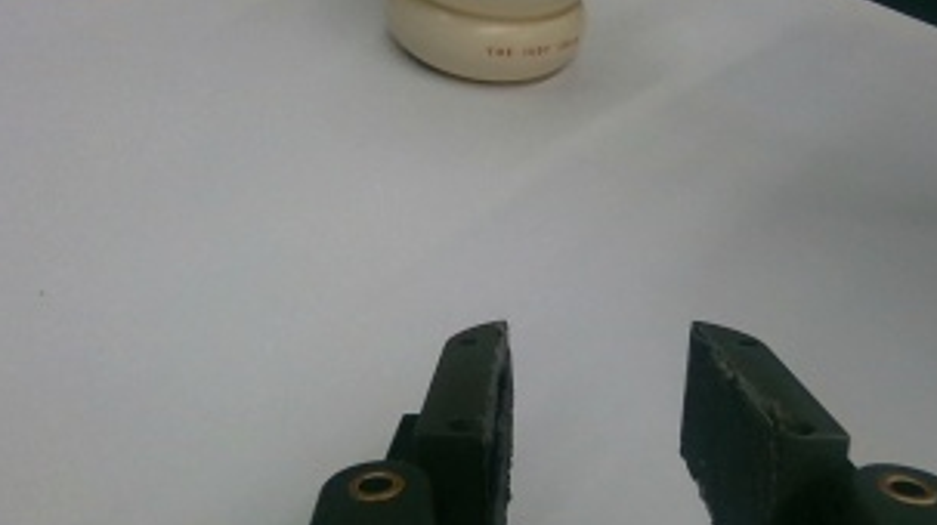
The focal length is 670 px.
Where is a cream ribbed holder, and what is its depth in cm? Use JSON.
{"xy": [490, 20], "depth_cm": 30.6}
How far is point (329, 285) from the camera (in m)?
0.236
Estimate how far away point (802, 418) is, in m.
0.077
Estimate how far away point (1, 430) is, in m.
0.185
